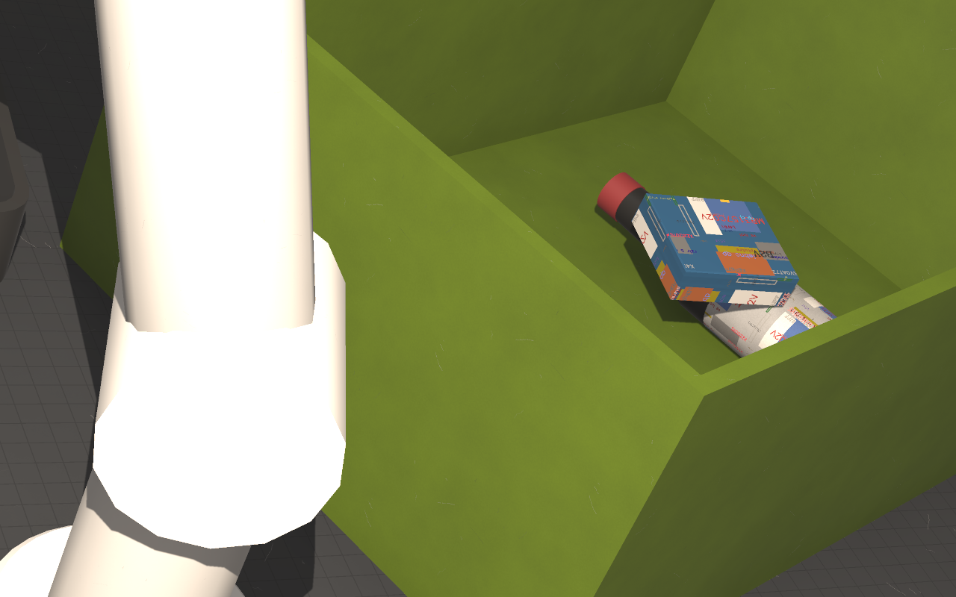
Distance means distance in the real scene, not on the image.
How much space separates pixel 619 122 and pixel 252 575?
63.3 cm

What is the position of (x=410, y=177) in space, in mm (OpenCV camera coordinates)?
(-33, -59, 1055)

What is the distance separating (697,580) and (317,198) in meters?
0.286

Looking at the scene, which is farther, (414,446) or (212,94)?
(414,446)

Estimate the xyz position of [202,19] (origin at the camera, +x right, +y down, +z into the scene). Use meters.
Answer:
(-0.098, -0.099, 0.762)

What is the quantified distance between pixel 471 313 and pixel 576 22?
0.496 meters

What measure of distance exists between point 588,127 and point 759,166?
5.50 inches

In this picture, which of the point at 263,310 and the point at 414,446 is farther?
the point at 414,446

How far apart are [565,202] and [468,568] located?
1.511 feet

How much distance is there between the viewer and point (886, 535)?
132.4cm

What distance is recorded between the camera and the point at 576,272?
1.008m

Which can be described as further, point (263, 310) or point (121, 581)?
point (121, 581)

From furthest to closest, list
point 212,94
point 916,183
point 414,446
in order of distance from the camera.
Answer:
point 916,183 → point 414,446 → point 212,94

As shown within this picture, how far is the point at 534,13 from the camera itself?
4.744 ft

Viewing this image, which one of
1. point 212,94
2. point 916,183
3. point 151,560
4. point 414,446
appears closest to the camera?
point 212,94

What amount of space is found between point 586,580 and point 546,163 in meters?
0.546

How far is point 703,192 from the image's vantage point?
157.9 centimetres

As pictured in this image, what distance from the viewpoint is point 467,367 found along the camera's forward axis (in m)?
1.058

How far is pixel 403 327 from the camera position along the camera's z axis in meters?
1.081

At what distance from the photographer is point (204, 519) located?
88.0 centimetres

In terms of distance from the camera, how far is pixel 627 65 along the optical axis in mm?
1590

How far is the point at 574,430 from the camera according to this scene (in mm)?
1020

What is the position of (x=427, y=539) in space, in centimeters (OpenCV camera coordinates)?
(-2.6, 12.4, 110.3)
